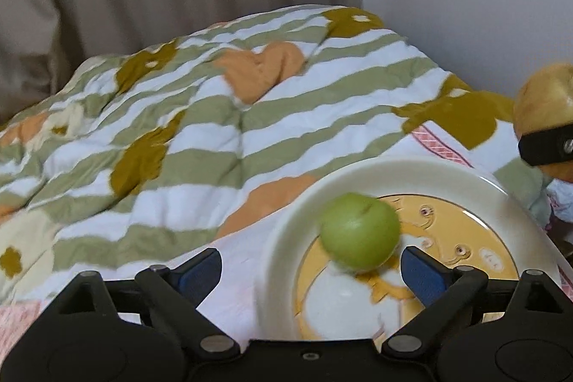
Q: how wide the green apple located at (359, 225) is (m)?
A: The true width of the green apple located at (359, 225) is 0.050 metres.
Q: For my depth test, please say which of the cream plate located at (456, 214) and the green apple located at (359, 225) is the farther object.
A: When the cream plate located at (456, 214) and the green apple located at (359, 225) are compared by camera distance, the farther is the cream plate.
Q: Work out how far the cream plate located at (456, 214) is from the green apple located at (359, 225). Measure in m.
A: A straight line from the cream plate located at (456, 214) to the green apple located at (359, 225) would be 0.093 metres long.
